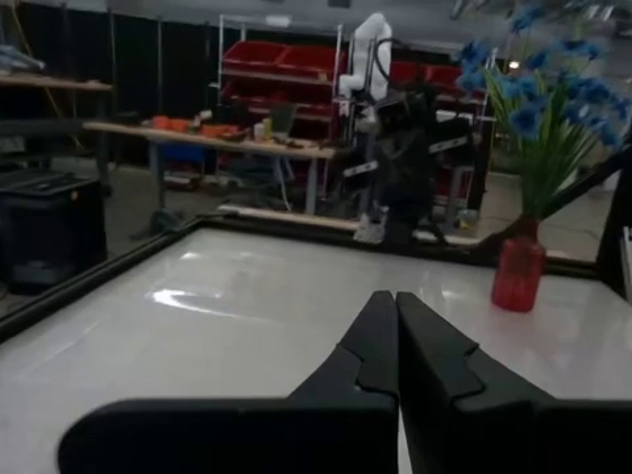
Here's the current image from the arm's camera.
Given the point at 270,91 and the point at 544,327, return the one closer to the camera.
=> The point at 544,327.
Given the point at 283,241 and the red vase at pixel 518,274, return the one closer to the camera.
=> The red vase at pixel 518,274.
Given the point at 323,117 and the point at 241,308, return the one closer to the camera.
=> The point at 241,308.
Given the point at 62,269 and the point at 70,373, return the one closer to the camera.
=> The point at 70,373.
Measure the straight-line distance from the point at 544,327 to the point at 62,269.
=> Approximately 2502 mm.
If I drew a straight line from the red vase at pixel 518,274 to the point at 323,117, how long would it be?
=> Approximately 3958 mm.
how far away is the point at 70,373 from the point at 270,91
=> Approximately 4479 mm.
